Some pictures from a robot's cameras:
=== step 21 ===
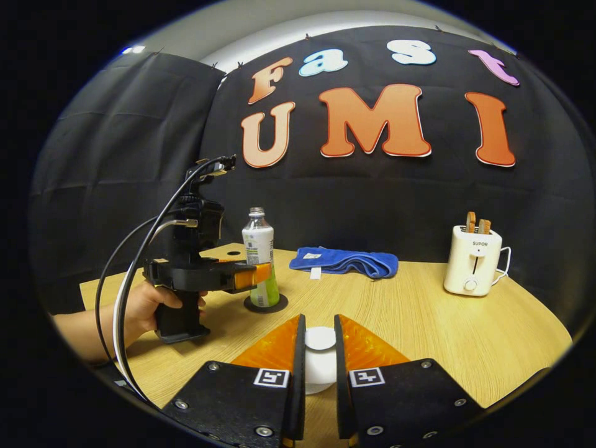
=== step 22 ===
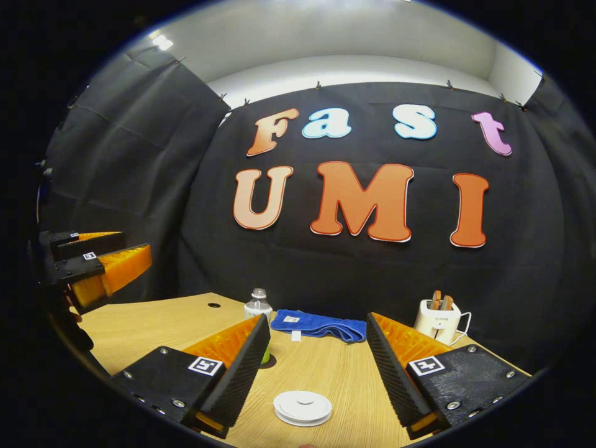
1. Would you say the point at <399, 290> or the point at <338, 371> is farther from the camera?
The point at <399, 290>
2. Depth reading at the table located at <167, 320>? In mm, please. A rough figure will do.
487 mm
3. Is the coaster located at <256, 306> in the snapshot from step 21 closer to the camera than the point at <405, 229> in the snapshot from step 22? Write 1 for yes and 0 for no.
1
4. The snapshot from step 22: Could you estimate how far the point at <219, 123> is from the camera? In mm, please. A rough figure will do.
1253 mm
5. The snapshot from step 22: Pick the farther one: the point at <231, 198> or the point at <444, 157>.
The point at <231, 198>
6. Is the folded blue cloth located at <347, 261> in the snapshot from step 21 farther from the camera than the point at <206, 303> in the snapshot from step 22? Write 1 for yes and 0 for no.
0
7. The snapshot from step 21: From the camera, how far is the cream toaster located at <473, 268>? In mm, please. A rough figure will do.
279 mm
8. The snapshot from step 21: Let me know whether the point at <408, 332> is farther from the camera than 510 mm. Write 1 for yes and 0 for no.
0
